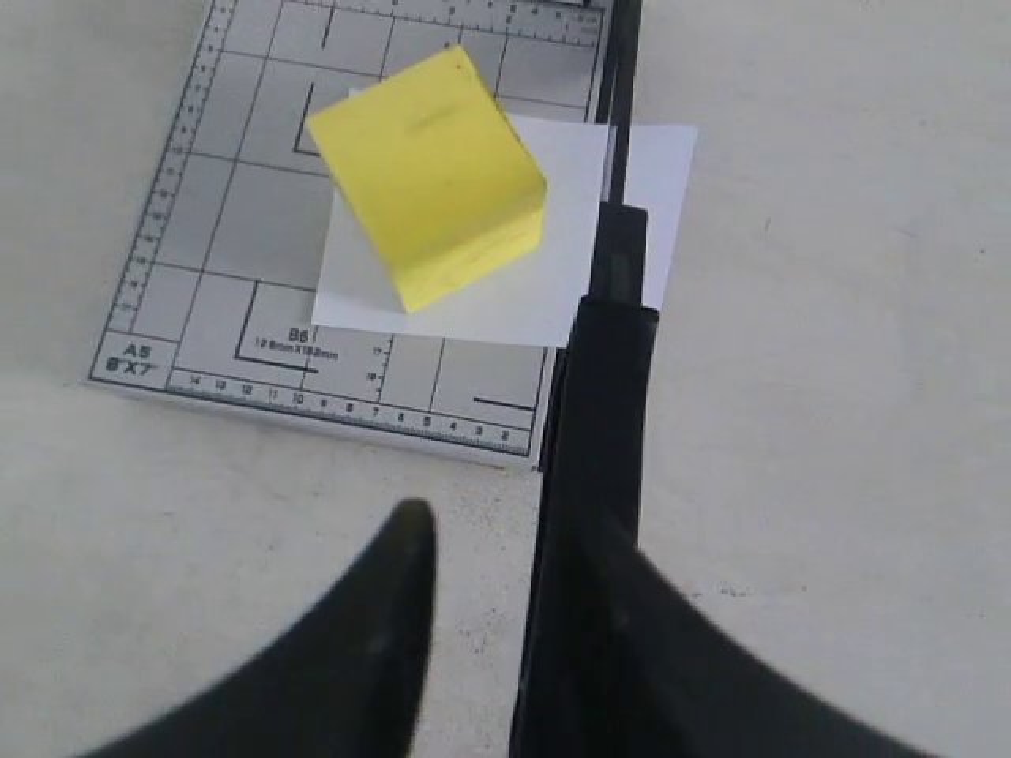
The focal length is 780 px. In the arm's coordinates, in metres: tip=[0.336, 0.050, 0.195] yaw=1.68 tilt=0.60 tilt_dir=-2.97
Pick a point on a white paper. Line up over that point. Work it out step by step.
White paper: at (525, 303)
Spot straight below the gripper: (511, 544)
Error right in the picture ≈ 0.004 m
Error up in the picture ≈ 0.091 m
Picture right, in the arm's axes = (cos(yaw), sin(yaw)) = (cos(1.68), sin(1.68)) = (-0.109, 0.994)
Picture up, in the arm's axes = (-sin(yaw), cos(yaw)) = (-0.994, -0.109)
Move = error right × picture right + error up × picture up = 0.004 × (-0.109, 0.994) + 0.091 × (-0.994, -0.109) = (-0.091, -0.006) m
New position = tip + move = (0.336, 0.050) + (-0.091, -0.006) = (0.245, 0.044) m
Length of the move = √((-0.091)² + (-0.006)²) = 0.091 m
Already lined up (within 0.02 m)? 0.091 ≥ 0.02, so no
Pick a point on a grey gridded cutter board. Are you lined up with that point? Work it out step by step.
Grey gridded cutter board: at (209, 330)
Spot straight below the gripper: (511, 544)
Error right in the picture ≈ -0.118 m
Error up in the picture ≈ 0.078 m
Picture right, in the arm's axes = (cos(yaw), sin(yaw)) = (cos(1.68), sin(1.68)) = (-0.109, 0.994)
Picture up, in the arm's axes = (-sin(yaw), cos(yaw)) = (-0.994, -0.109)
Move = error right × picture right + error up × picture up = -0.118 × (-0.109, 0.994) + 0.078 × (-0.994, -0.109) = (-0.065, -0.126) m
New position = tip + move = (0.336, 0.050) + (-0.065, -0.126) = (0.271, -0.076) m
Length of the move = √((-0.065)² + (-0.126)²) = 0.142 m
Lined up (within 0.02 m)? 0.142 ≥ 0.02, so no
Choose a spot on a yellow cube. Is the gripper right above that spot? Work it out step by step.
Yellow cube: at (430, 165)
Spot straight below the gripper: (511, 544)
Error right in the picture ≈ -0.028 m
Error up in the picture ≈ 0.121 m
Picture right, in the arm's axes = (cos(yaw), sin(yaw)) = (cos(1.68), sin(1.68)) = (-0.109, 0.994)
Picture up, in the arm's axes = (-sin(yaw), cos(yaw)) = (-0.994, -0.109)
Move = error right × picture right + error up × picture up = -0.028 × (-0.109, 0.994) + 0.121 × (-0.994, -0.109) = (-0.117, -0.041) m
New position = tip + move = (0.336, 0.050) + (-0.117, -0.041) = (0.219, 0.009) m
Length of the move = √((-0.117)² + (-0.041)²) = 0.124 m
Lined up (within 0.02 m)? 0.124 ≥ 0.02, so no
